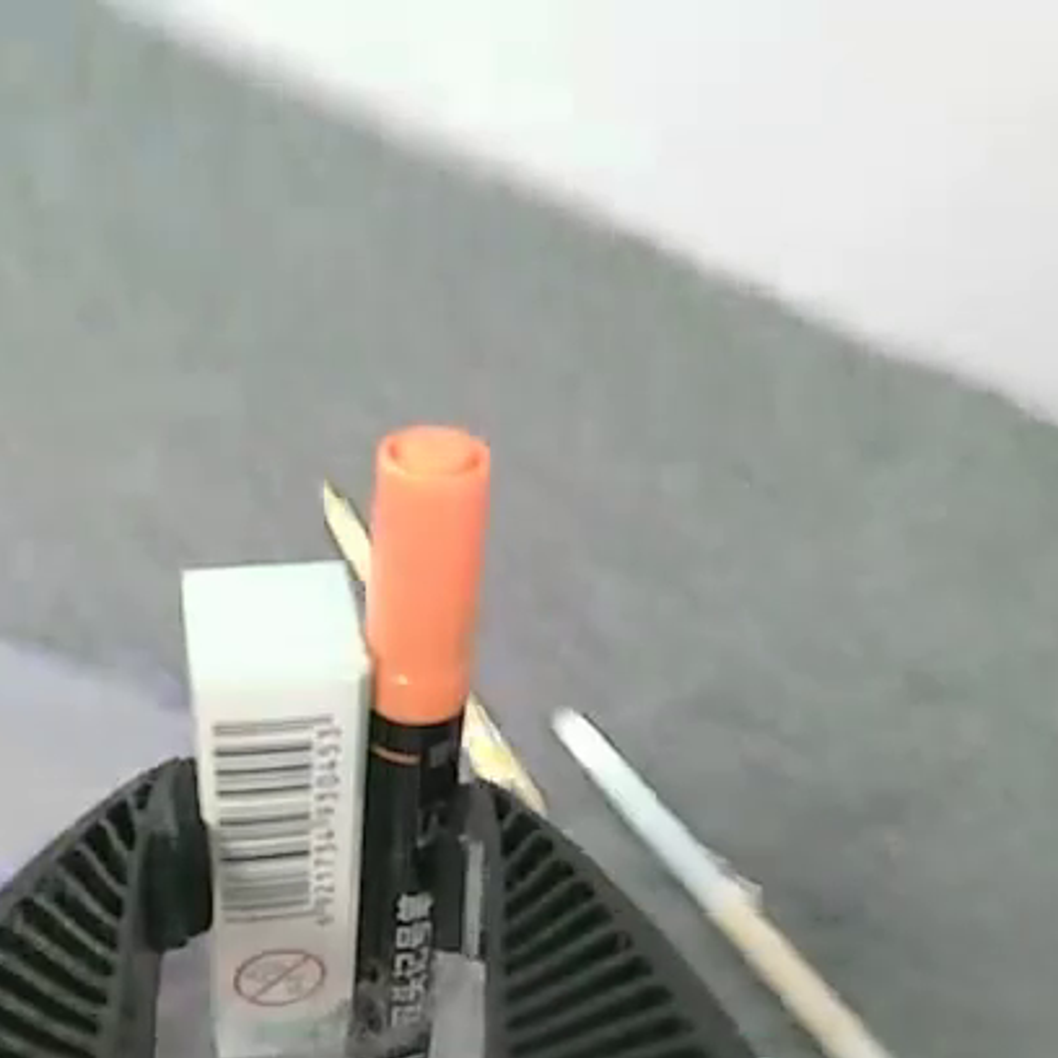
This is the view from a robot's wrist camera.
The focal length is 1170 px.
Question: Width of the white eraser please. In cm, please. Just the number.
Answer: 1.7

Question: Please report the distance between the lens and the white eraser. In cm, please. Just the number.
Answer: 11.9

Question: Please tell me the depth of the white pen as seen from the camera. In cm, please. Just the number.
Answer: 39.0

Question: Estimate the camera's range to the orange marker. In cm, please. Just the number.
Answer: 11.1

